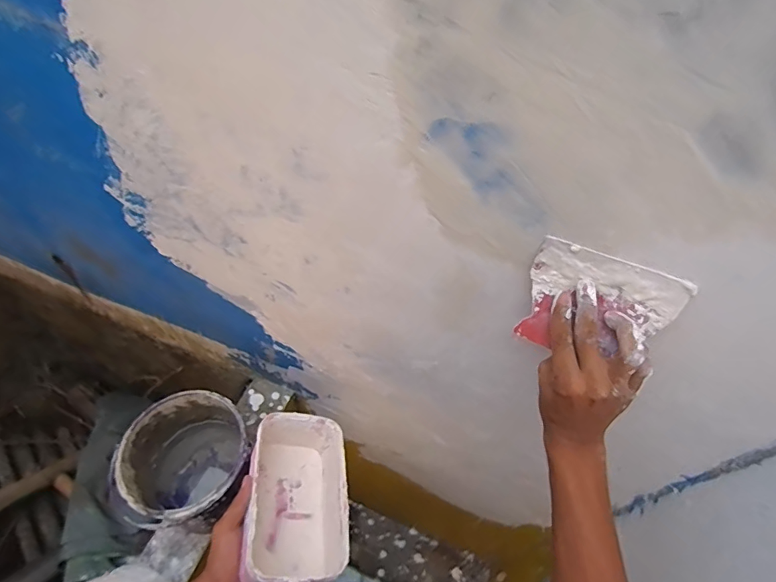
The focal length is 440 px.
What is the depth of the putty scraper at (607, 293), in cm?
39.9
